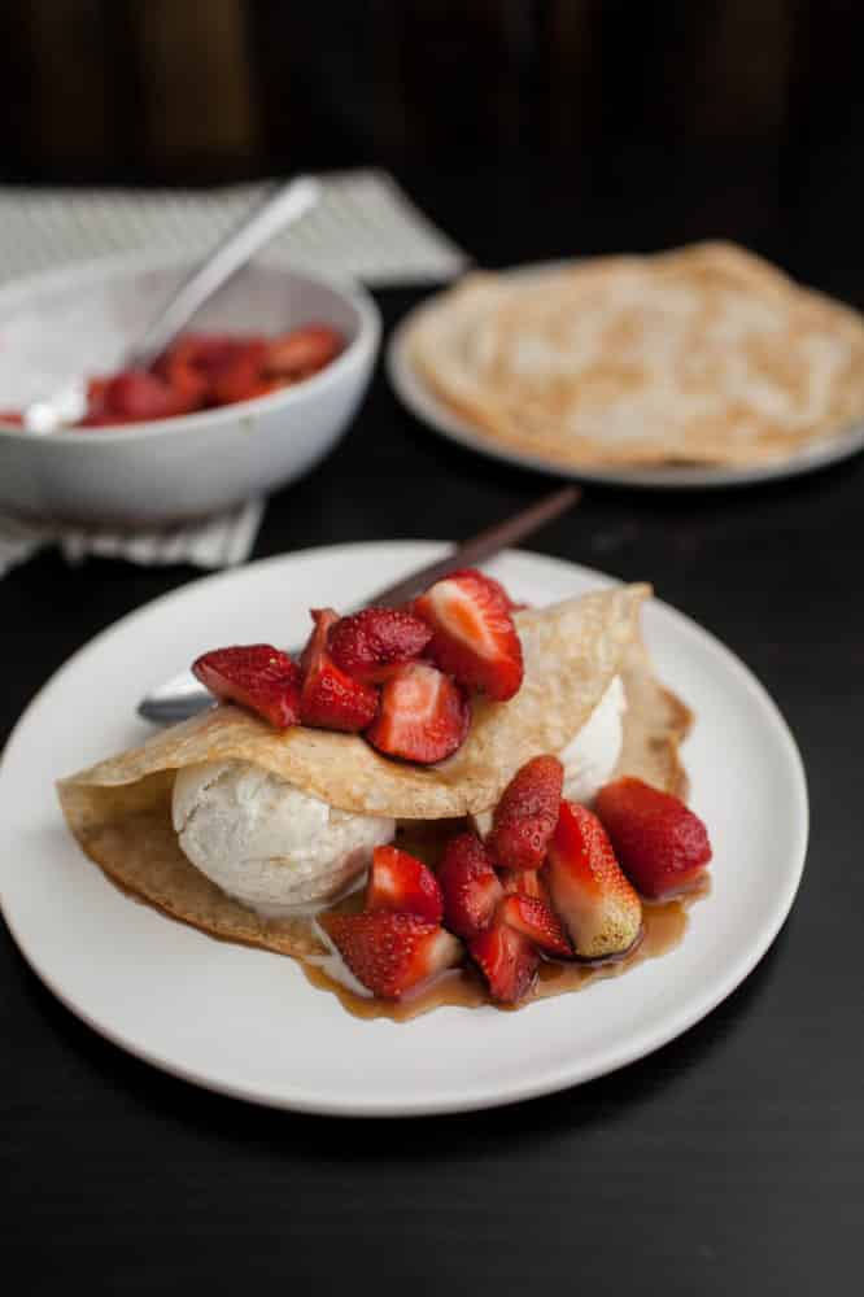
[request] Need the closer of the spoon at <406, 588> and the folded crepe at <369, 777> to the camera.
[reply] The closer one is the folded crepe.
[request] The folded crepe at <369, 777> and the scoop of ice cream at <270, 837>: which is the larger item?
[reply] In real life, the folded crepe.
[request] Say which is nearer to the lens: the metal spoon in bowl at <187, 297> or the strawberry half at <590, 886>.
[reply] Should be the strawberry half.
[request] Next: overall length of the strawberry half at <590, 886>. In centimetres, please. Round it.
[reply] Around 4 centimeters, longest side.
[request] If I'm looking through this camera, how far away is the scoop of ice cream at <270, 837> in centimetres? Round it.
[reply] Estimated at 54 centimeters.
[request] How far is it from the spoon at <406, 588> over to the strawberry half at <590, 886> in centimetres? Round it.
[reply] ~15 centimeters
